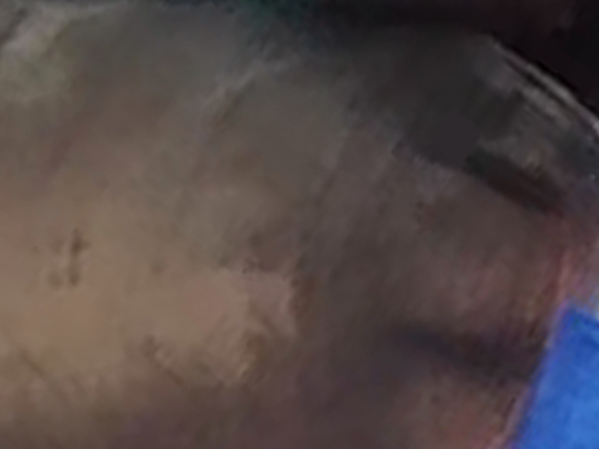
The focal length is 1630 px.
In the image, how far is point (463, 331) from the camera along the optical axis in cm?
48.0

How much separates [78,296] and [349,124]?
0.105 metres

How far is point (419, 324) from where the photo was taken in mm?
480

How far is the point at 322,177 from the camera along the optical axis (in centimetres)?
51.2

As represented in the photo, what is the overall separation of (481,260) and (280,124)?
81 millimetres

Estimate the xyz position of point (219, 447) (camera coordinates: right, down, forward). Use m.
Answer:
(-0.022, 0.061, 0.447)

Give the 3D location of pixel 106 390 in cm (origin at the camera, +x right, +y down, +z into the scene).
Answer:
(-5.4, 4.7, 46.0)

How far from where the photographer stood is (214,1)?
1.857 ft

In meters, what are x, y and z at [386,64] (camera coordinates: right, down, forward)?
(0.029, -0.053, 0.541)

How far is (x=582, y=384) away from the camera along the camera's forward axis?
1.702ft

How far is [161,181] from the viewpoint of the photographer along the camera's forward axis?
20.33 inches

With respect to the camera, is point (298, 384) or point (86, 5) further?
point (86, 5)

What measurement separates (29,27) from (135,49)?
4.0cm

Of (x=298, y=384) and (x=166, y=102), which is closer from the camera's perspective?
(x=298, y=384)

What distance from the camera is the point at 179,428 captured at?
0.452m

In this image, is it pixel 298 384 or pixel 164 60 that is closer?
pixel 298 384

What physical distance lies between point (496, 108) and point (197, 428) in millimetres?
159

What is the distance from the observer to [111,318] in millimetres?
477

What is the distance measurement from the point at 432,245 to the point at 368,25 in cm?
9.7

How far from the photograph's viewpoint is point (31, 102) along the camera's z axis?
0.537 metres

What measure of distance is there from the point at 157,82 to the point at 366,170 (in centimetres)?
8.2
